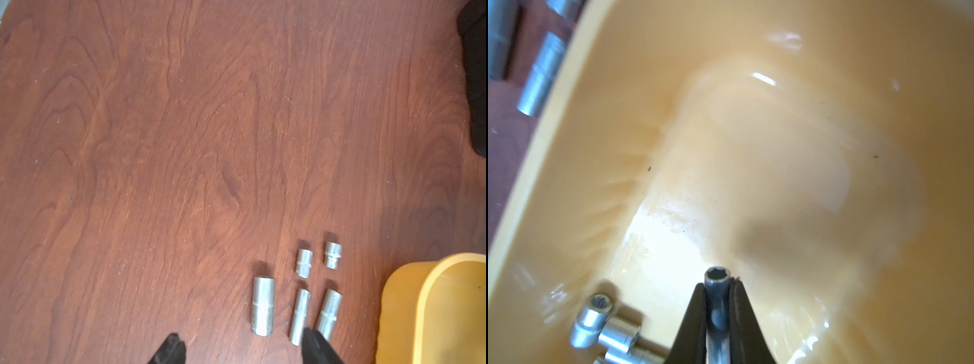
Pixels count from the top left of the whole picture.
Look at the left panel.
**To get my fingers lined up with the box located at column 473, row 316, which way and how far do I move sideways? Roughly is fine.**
23 centimetres to the right

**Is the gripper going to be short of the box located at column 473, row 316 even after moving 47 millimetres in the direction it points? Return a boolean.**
True

